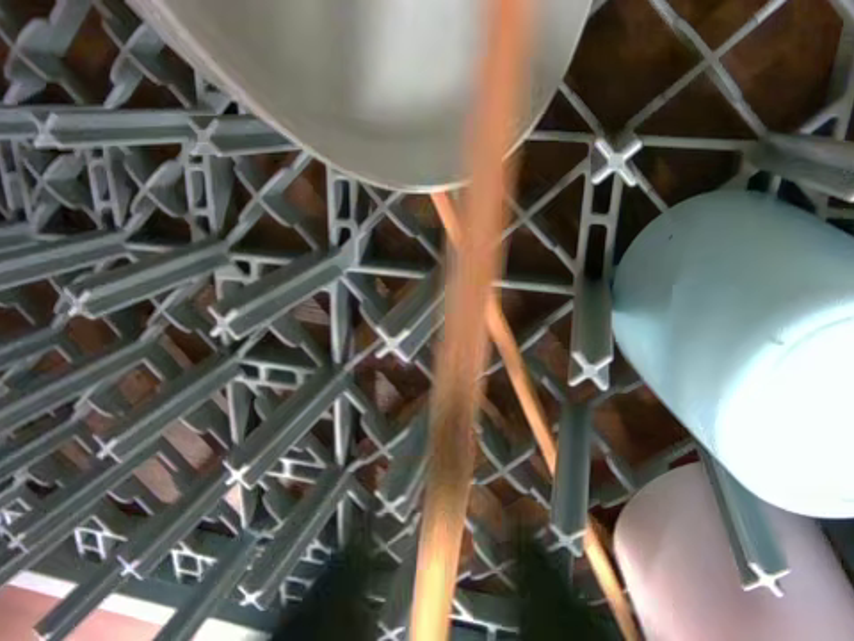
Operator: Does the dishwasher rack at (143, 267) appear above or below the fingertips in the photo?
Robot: Above.
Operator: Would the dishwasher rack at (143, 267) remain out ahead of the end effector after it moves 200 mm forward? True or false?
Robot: False.
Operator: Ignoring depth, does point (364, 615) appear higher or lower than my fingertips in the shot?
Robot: Lower.
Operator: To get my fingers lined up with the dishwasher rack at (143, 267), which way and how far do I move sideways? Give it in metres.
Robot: 0.107 left
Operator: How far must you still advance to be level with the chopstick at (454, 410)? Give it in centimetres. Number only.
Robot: 0.9
